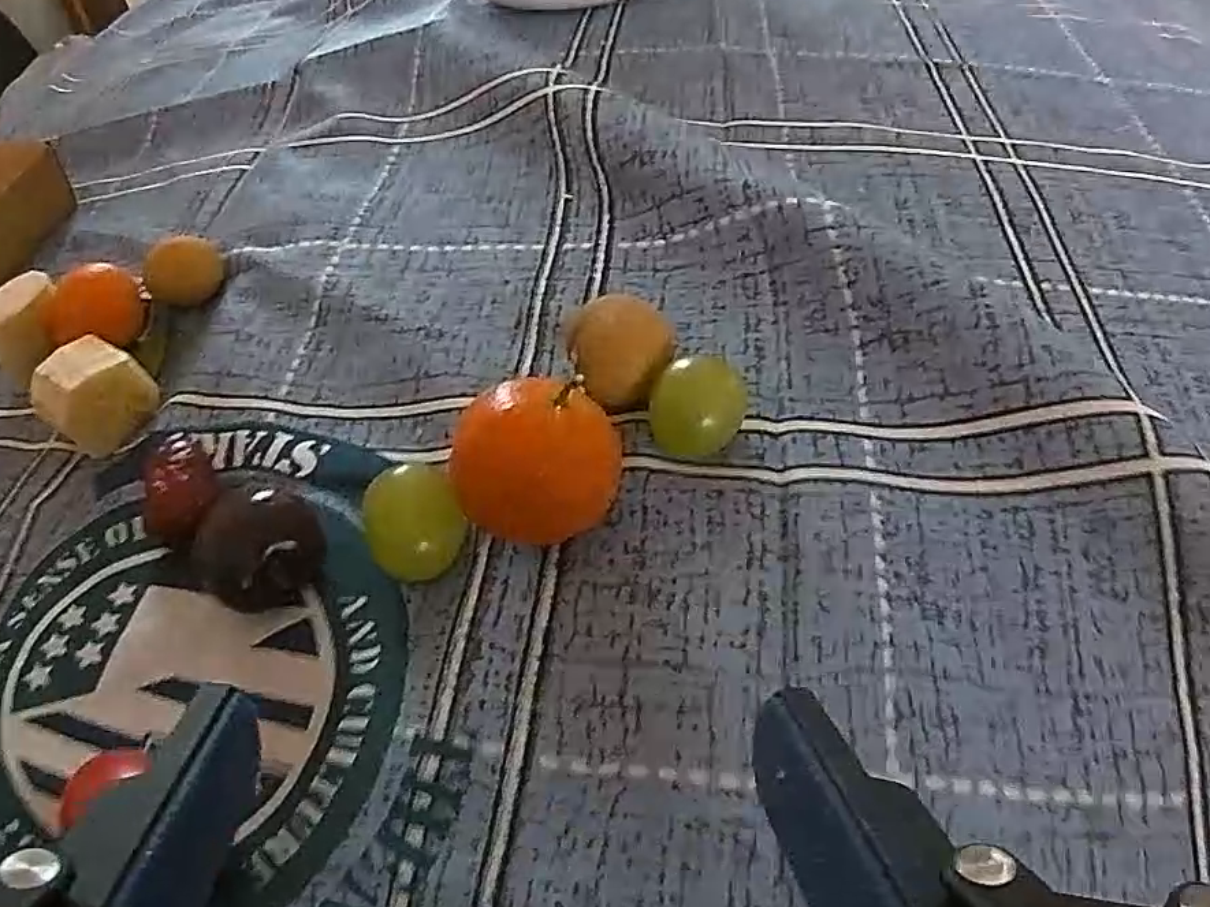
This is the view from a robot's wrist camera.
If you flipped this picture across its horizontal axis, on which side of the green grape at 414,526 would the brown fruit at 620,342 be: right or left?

right

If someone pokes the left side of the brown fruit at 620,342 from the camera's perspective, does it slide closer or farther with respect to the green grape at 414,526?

farther

